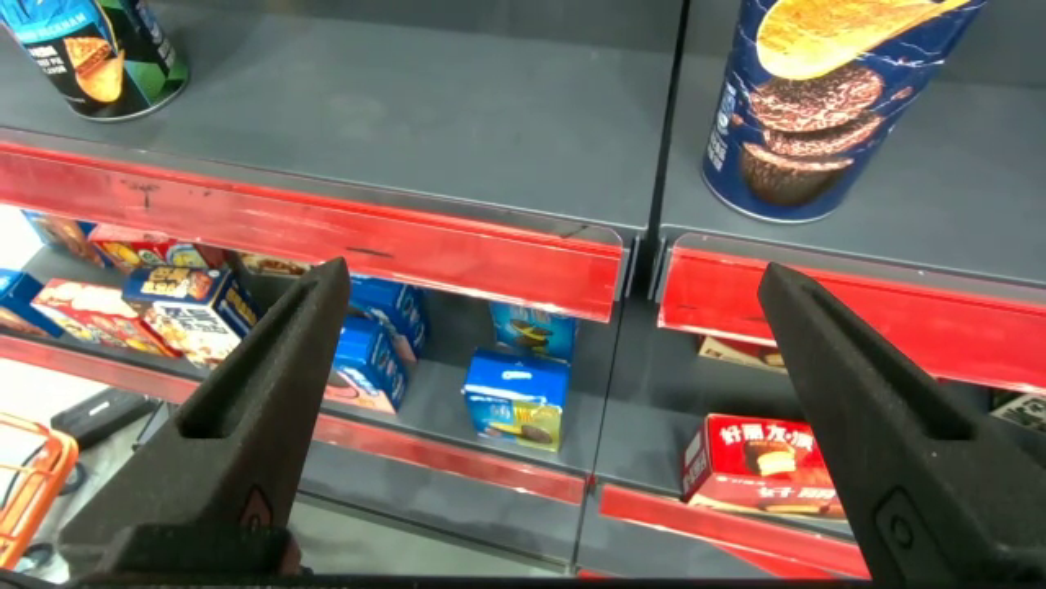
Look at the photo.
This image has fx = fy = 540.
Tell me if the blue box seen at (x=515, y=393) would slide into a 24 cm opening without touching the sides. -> Yes.
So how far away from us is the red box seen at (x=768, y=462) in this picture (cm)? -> 48.1 cm.
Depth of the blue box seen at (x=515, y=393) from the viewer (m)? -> 0.508 m.
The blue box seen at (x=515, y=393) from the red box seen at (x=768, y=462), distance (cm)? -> 23.6 cm.
